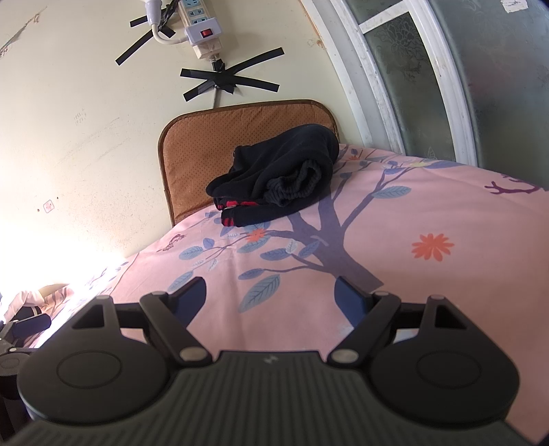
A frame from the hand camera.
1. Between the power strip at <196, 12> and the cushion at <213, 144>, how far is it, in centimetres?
27.2 centimetres
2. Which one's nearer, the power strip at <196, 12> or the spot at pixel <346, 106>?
the power strip at <196, 12>
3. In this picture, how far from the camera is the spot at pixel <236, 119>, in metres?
0.446 metres
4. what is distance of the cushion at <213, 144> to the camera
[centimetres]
44.9 centimetres
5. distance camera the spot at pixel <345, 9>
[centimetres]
39.5 centimetres
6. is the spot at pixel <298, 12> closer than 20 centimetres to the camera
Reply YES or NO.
NO
